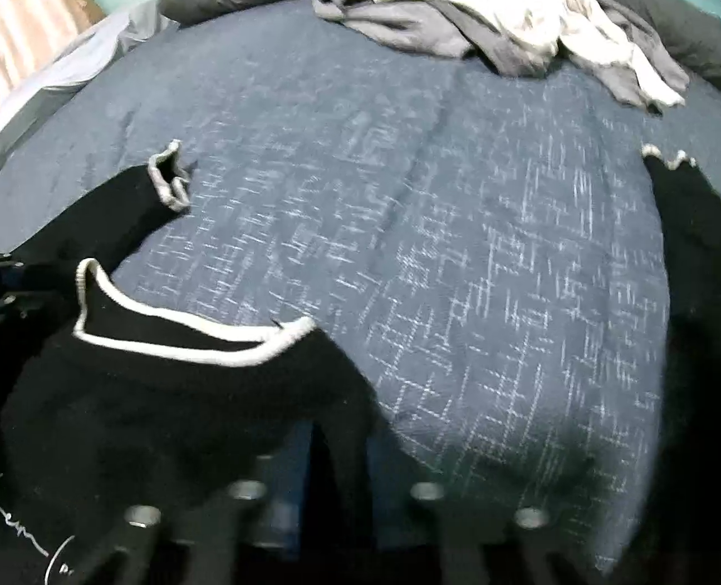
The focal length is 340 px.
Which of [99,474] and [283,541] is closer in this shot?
[283,541]

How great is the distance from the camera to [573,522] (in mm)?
83

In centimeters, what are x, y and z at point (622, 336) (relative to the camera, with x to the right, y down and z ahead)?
(11.3, 1.4, 11.6)

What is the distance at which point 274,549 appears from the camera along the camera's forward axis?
56mm

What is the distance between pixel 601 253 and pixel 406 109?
15.1 cm

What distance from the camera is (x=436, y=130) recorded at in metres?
0.192

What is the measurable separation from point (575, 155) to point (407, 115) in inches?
4.35

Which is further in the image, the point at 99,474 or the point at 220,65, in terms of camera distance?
the point at 220,65

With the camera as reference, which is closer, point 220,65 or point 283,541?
point 283,541

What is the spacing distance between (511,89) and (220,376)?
28.4 cm

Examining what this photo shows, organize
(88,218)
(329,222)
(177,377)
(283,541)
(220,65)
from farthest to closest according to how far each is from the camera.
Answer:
(220,65) > (88,218) > (329,222) > (177,377) > (283,541)

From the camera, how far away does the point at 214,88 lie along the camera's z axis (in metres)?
0.284

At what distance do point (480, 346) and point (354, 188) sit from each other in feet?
0.328

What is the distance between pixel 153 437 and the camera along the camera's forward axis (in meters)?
0.111

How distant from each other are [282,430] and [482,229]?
120 millimetres

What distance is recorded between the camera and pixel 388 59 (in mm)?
263

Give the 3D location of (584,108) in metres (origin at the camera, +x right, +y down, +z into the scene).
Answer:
(0.185, -0.159, 0.208)

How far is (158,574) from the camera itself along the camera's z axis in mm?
42

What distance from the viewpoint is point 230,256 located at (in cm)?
16.1

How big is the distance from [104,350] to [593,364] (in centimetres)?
22.2

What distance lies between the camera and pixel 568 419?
0.341 feet

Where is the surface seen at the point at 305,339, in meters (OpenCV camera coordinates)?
(-0.020, 0.017, 0.124)

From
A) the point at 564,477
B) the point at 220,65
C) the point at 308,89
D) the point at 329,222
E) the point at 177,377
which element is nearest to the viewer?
the point at 564,477
